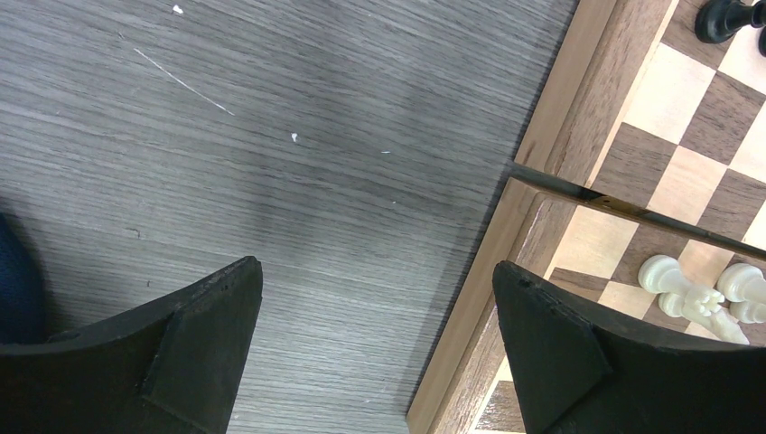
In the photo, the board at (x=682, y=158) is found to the right of the gripper.
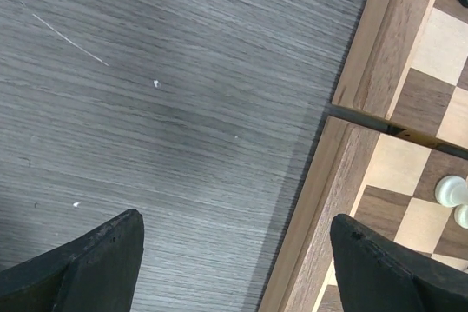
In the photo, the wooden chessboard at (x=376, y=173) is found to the right of the gripper.
